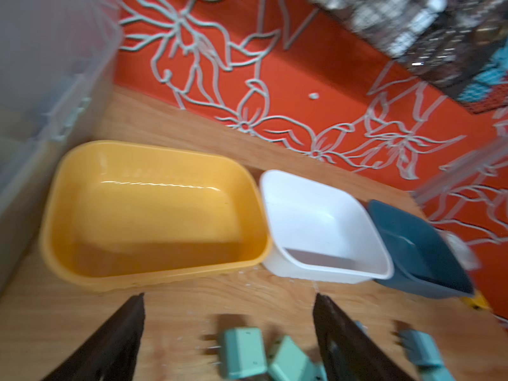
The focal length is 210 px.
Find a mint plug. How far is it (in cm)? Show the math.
Position in the image: (243, 353)
Edges: (219, 356), (264, 348)
Apparent size = √((264 − 219)² + (356 − 348)²) = 46 px
Actual size ≈ 5.0 cm
Distance from the camera = focal length × actual size / apparent size = 210 × 5.0 / 46 = 22.8 cm
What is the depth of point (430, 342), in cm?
34.2
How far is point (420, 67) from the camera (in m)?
0.310
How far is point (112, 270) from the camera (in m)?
0.241
